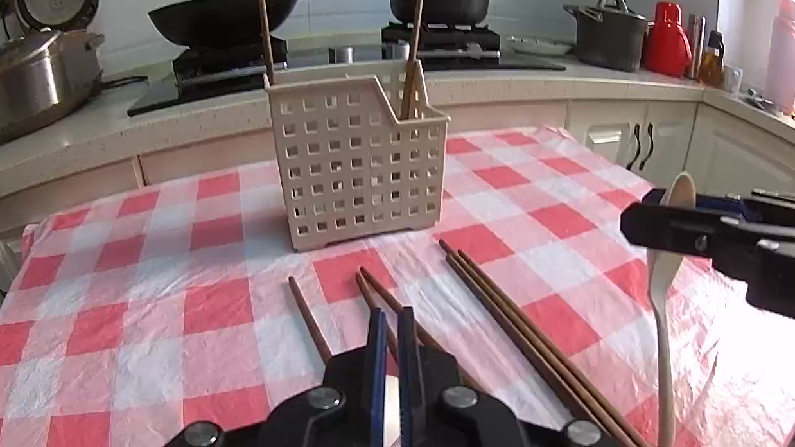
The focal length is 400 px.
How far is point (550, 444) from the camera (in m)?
0.065
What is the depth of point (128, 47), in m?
0.801
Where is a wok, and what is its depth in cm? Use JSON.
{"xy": [213, 19], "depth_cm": 56.6}
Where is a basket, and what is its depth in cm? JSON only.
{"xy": [359, 170], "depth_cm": 32.3}
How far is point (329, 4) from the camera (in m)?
0.967
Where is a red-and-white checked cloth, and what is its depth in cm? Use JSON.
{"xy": [149, 315], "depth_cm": 26.7}
